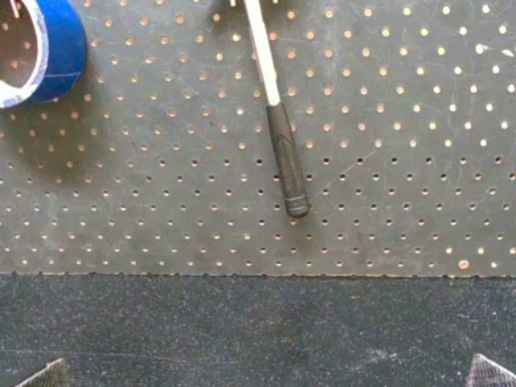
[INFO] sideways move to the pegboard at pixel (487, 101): Right: 14.9 centimeters
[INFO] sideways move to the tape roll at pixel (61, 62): Left: 14.3 centimeters
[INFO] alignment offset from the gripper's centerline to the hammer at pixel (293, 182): Right: 1.4 centimeters, down: 5.3 centimeters
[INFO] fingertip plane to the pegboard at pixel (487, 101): 24.0 centimeters
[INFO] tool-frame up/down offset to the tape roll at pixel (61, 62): Up: 3.6 centimeters
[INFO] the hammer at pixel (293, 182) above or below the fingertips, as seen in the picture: Above
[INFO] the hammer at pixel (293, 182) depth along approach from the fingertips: 24.3 centimeters
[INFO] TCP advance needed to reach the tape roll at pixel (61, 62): 23.1 centimeters
